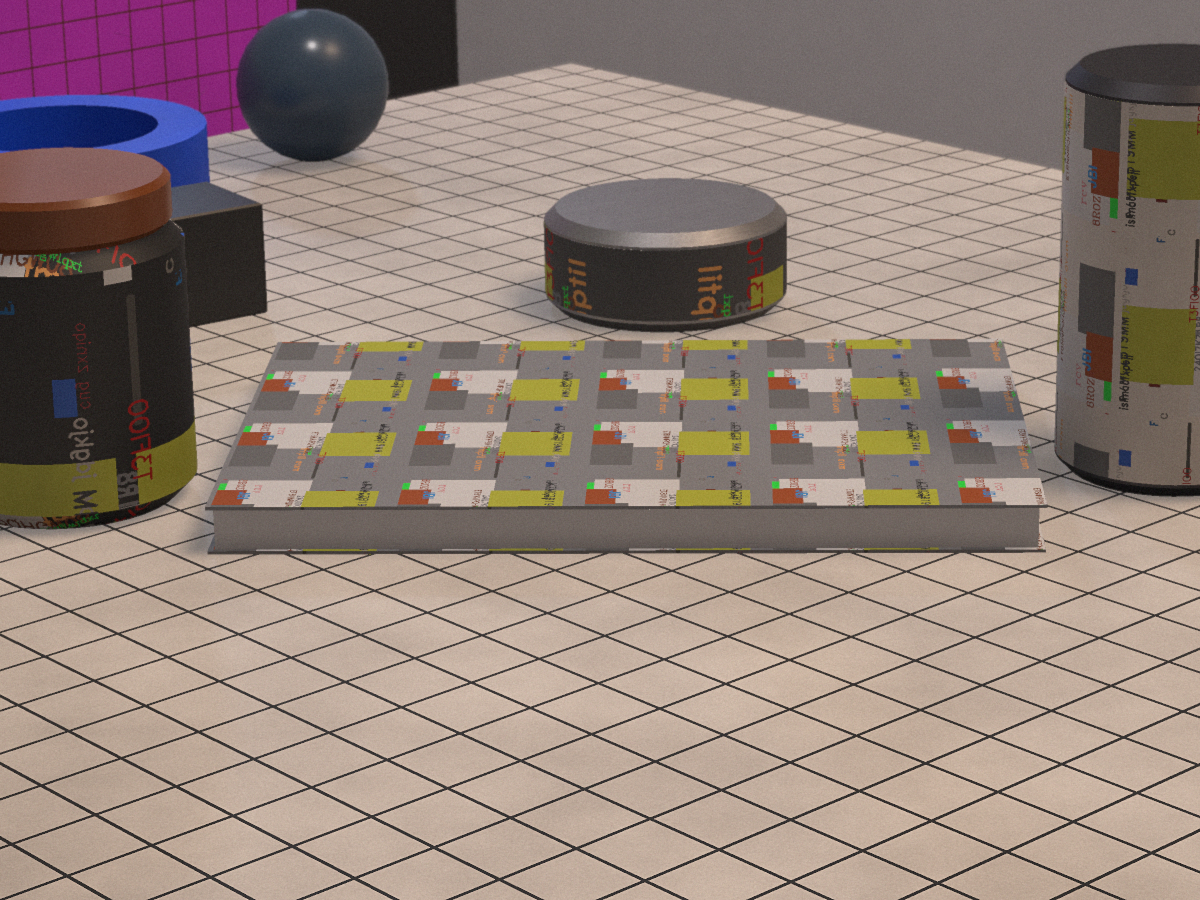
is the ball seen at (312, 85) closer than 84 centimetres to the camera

No

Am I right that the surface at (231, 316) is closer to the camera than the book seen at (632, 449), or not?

No

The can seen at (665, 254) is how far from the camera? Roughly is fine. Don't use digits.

One hundred thirteen centimetres

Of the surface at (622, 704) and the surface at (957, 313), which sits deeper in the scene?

The surface at (957, 313)

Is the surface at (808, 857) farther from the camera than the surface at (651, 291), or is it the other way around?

The surface at (651, 291)

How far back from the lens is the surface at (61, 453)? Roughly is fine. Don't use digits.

Ninety-five centimetres

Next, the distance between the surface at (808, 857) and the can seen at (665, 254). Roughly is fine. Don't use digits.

Forty-one centimetres

